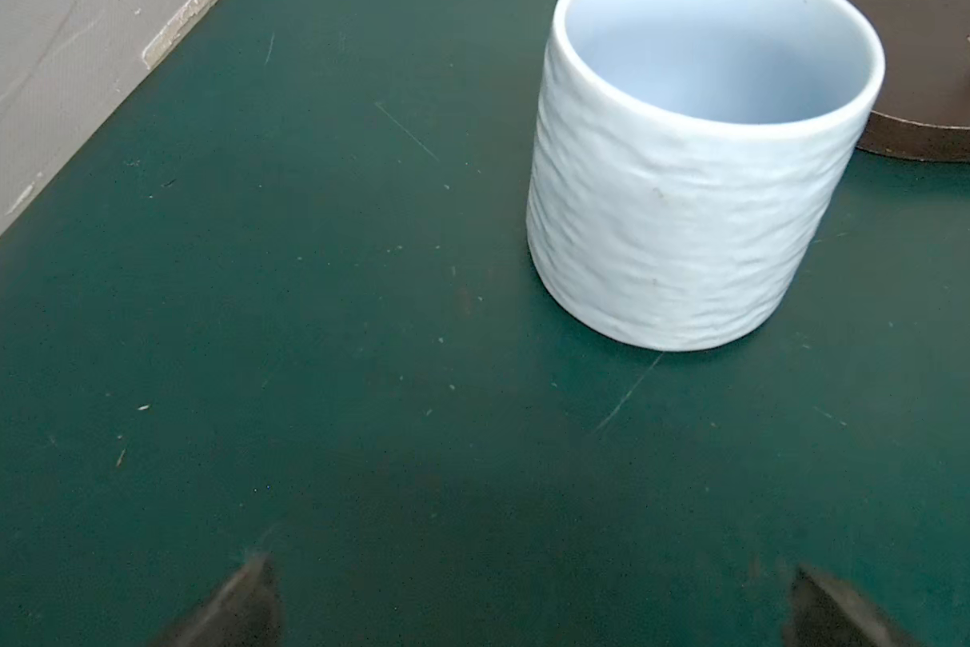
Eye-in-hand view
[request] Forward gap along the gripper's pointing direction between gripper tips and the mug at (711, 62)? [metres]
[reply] 0.144 m.
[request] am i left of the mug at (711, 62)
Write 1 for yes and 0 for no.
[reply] 1
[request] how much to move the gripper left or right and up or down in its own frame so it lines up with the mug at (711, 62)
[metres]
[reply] Right 0.062 m, up 0.072 m.
